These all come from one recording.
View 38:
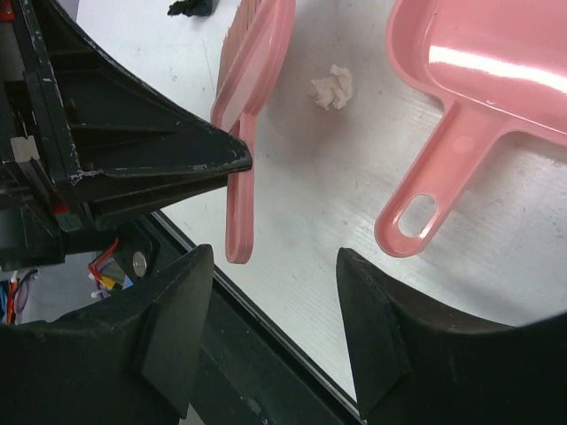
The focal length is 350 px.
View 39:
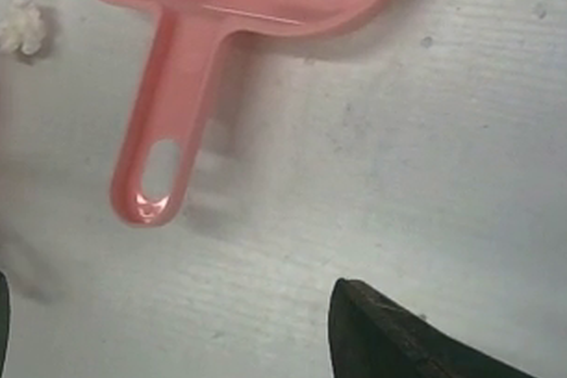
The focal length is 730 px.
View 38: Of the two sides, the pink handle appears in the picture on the right.
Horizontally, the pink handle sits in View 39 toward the left.
